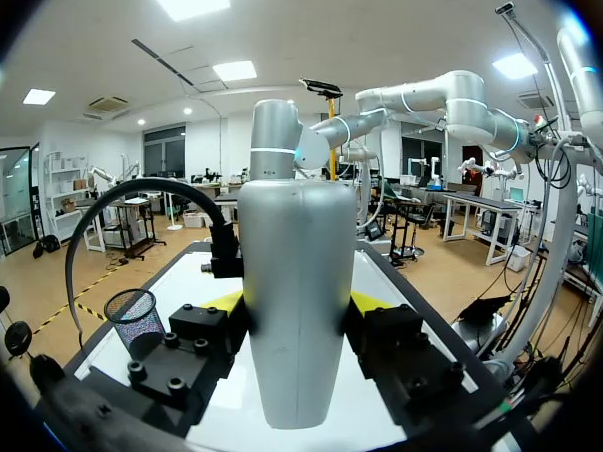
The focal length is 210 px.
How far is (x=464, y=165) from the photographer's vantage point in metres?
2.463

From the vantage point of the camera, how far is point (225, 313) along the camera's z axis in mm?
84

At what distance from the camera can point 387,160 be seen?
5057 mm

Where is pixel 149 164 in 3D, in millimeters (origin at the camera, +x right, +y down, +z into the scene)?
(-4481, -1766, 4861)

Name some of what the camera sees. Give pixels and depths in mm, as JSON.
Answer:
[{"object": "silver-grey cylindrical inspection probe", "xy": [297, 294], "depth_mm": 84}]

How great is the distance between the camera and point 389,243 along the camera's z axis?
6.859 ft

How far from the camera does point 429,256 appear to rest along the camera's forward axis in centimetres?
238.0

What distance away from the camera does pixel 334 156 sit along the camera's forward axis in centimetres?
147.1

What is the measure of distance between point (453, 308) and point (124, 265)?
349.9 centimetres

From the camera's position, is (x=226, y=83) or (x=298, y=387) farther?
(x=226, y=83)

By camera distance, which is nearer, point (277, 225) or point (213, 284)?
point (277, 225)

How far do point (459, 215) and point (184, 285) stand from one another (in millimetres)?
6171

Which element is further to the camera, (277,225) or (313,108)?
(313,108)

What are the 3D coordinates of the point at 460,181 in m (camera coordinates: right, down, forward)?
(4.720, -1.258, 4.865)

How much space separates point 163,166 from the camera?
16.140 ft

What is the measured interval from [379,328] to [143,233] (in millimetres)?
3754

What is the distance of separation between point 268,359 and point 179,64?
131.78 inches

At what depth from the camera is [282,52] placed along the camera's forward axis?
2087mm
